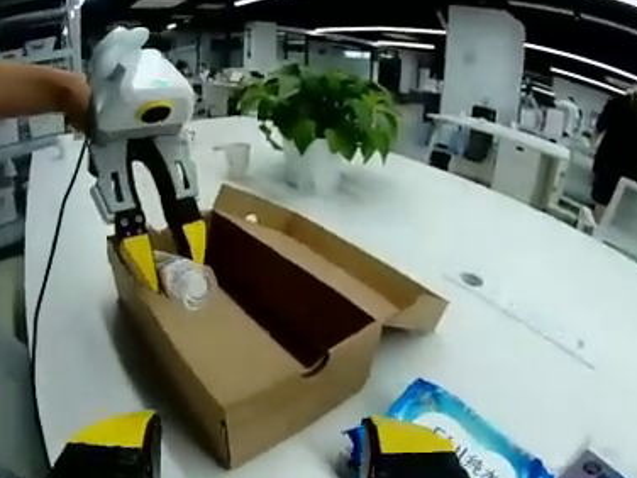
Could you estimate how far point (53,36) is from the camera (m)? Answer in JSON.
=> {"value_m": 2.36}
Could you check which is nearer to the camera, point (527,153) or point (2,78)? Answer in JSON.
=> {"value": "point (2,78)"}
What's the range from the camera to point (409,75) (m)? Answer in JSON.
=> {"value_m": 5.73}
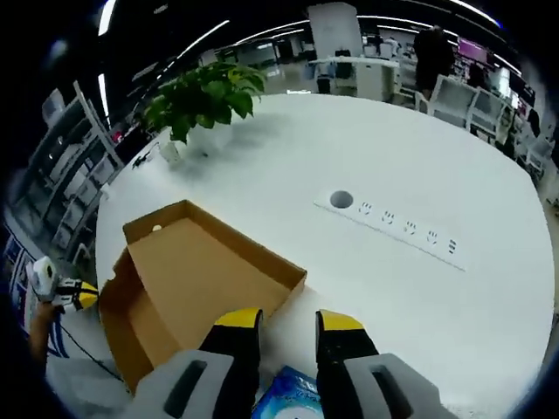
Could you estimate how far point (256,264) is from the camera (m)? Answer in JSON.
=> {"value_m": 0.26}
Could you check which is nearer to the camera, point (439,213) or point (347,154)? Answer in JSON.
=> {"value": "point (439,213)"}
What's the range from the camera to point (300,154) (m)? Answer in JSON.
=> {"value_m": 0.42}
